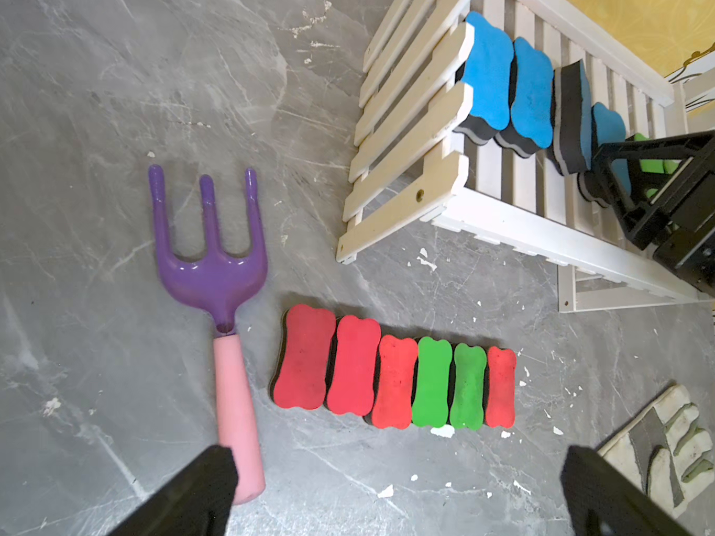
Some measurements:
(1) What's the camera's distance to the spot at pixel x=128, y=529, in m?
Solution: 0.08 m
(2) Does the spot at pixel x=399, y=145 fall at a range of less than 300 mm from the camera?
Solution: yes
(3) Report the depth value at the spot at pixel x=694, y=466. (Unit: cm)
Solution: 45 cm
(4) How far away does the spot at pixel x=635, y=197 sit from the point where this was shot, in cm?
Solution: 25 cm
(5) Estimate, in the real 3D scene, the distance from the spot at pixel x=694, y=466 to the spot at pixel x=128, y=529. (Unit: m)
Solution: 0.68 m
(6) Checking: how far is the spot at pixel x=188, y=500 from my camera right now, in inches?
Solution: 3 in
